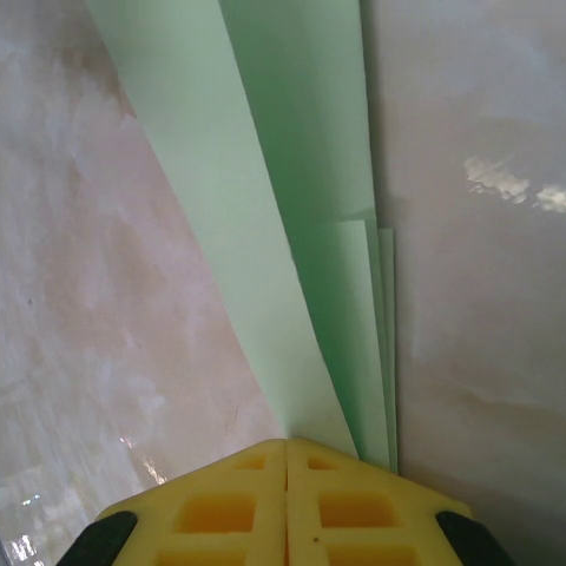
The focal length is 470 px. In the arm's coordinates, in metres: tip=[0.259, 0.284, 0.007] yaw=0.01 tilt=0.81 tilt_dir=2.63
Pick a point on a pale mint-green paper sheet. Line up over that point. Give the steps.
Pale mint-green paper sheet: pixel (300, 47)
Going straight down, the gripper lands at: (296, 460)
Offset right in the image: about 0.010 m
Offset up in the image: about 0.075 m
Image right, in the arm's axes = (cos(yaw), sin(yaw)) = (cos(0.01), sin(0.01)) = (1.000, 0.010)
Image up, in the arm's axes = (-sin(yaw), cos(yaw)) = (-0.010, 1.000)
Move = offset right * image right + offset up * image up = 0.010 * (1.000, 0.010) + 0.075 * (-0.010, 1.000) = (0.009, 0.075) m
Target = tip + move = (0.259, 0.284) + (0.009, 0.075) = (0.268, 0.359) m
Length of the move = sqrt(0.009^2 + 0.075^2) = 0.076 m
Lined up before the move (within 0.02 m)? 0.076 >= 0.02, so no
